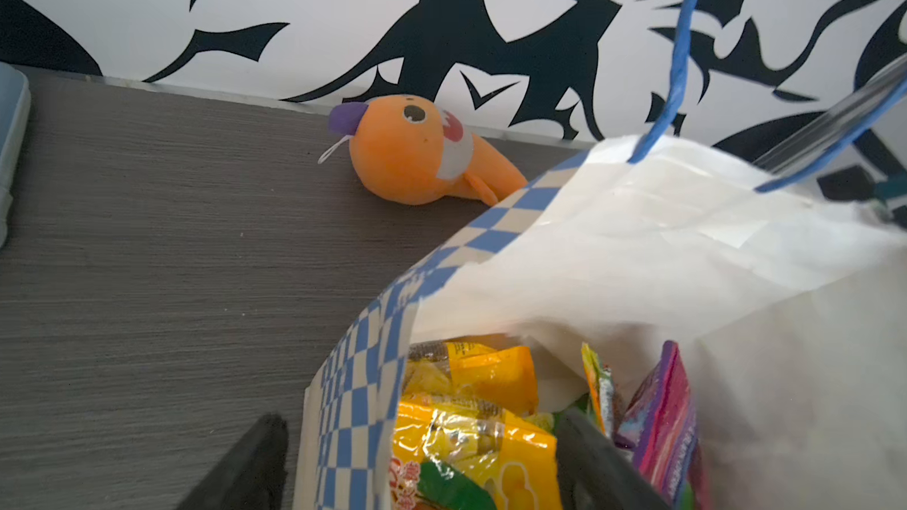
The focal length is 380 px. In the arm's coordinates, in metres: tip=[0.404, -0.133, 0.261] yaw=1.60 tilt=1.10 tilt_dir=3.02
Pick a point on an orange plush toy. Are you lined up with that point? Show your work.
Orange plush toy: at (421, 157)
Spot straight below the gripper: (324, 484)
Offset right in the picture ~ 0.047 m
Offset up in the picture ~ 0.230 m
Picture right, in the arm's axes = (cos(yaw), sin(yaw)) = (cos(1.60), sin(1.60)) = (-0.029, 1.000)
Picture up, in the arm's axes = (-sin(yaw), cos(yaw)) = (-1.000, -0.029)
Move = offset right * picture right + offset up * picture up = 0.047 * (-0.029, 1.000) + 0.230 * (-1.000, -0.029) = (-0.231, 0.040) m
Goal = tip + move = (0.404, -0.133) + (-0.231, 0.040) = (0.173, -0.093) m
Length of the move = sqrt((-0.231)**2 + 0.040**2) = 0.234 m
Lined up (within 0.02 m)? 0.234 >= 0.02, so no
